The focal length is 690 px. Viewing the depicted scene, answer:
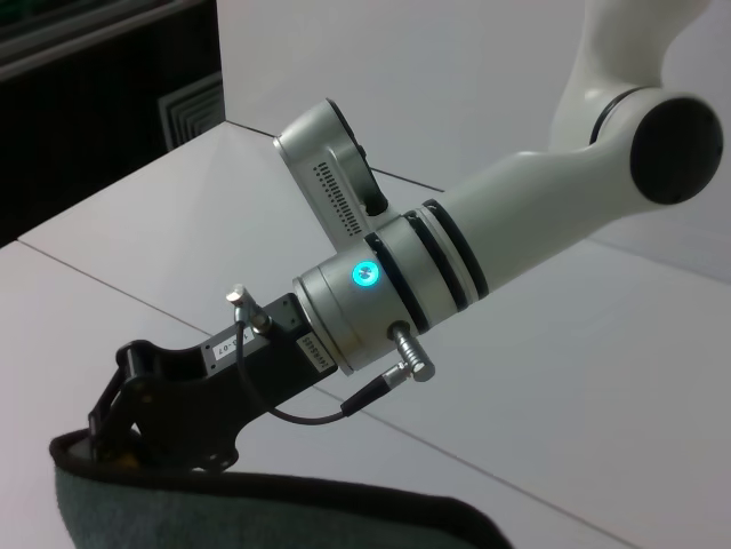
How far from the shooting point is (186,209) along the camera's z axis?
32.04 inches

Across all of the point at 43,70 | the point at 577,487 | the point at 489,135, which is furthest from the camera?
the point at 43,70

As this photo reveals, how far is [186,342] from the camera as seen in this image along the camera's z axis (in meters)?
0.66

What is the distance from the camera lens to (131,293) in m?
0.71

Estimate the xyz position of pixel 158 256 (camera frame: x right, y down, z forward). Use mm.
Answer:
(-215, -23, 753)

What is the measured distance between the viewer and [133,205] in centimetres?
82.2

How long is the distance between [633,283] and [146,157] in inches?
64.23

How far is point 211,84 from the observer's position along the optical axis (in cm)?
205.5

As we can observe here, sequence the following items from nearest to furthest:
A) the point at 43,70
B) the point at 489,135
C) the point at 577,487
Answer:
the point at 577,487
the point at 489,135
the point at 43,70

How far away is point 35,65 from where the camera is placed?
5.029 feet

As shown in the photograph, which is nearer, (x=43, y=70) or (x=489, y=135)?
(x=489, y=135)

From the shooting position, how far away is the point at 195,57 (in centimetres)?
193.7

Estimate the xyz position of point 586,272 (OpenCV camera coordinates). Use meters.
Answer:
(0.238, -0.005, 0.728)

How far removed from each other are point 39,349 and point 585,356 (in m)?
0.51

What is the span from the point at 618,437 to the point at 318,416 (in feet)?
0.82

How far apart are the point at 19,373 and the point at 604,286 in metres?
0.57

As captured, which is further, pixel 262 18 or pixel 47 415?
pixel 262 18

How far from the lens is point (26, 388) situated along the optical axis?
0.62 meters

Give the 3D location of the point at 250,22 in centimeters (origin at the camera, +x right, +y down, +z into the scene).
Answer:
(-13.1, -31.2, 85.5)

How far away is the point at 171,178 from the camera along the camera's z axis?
0.86m

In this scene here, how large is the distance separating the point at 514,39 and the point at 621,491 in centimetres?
43.5

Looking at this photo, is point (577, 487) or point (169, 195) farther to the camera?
point (169, 195)

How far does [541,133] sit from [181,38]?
4.509 feet
